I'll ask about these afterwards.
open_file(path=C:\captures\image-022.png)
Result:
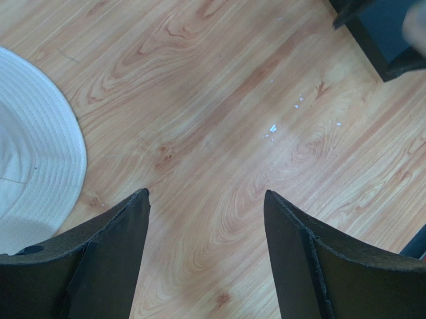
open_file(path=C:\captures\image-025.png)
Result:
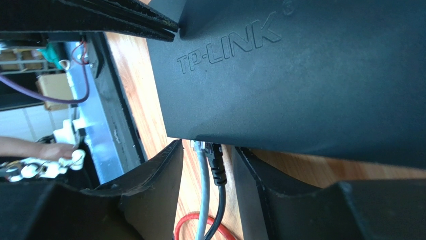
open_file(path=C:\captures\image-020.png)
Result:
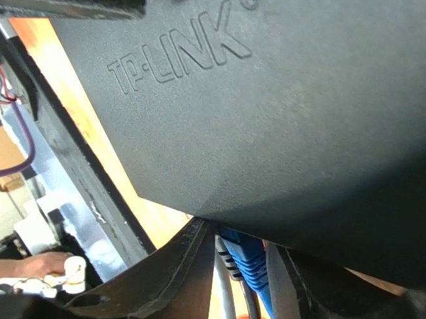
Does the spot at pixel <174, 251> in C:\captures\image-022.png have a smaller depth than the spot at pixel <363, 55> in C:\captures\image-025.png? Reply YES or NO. NO.
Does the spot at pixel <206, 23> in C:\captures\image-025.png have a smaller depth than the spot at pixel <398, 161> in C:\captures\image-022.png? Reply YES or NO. YES.
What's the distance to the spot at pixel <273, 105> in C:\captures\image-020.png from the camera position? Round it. 7 centimetres.
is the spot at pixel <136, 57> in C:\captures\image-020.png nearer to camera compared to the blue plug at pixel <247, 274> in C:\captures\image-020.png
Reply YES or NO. YES.
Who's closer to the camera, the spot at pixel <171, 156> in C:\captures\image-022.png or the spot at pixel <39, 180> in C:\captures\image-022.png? The spot at pixel <39, 180> in C:\captures\image-022.png.
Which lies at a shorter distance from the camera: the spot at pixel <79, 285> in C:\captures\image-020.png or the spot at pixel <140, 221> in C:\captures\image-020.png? The spot at pixel <140, 221> in C:\captures\image-020.png.
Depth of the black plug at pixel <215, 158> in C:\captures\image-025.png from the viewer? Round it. 15 centimetres.
